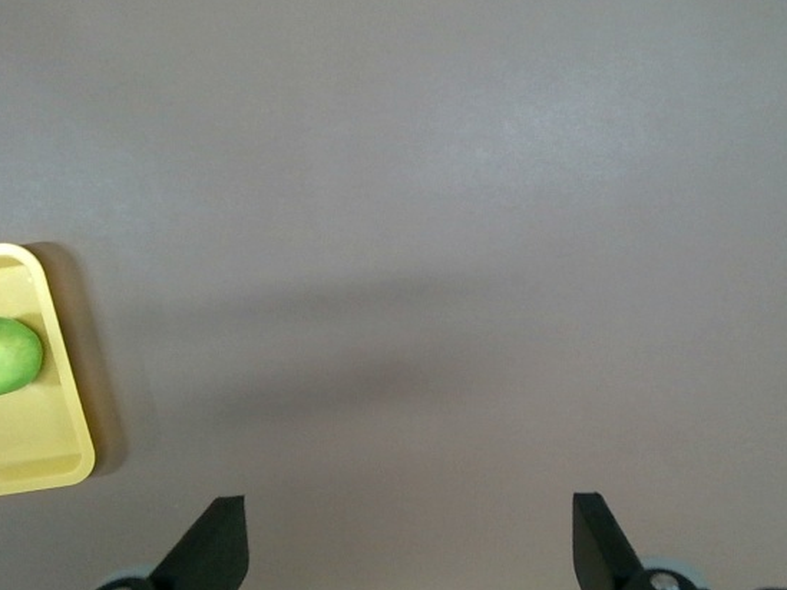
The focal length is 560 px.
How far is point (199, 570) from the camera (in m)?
0.120
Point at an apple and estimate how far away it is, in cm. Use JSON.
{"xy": [15, 351], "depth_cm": 53.9}
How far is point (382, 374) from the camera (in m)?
0.590
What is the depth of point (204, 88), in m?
0.541
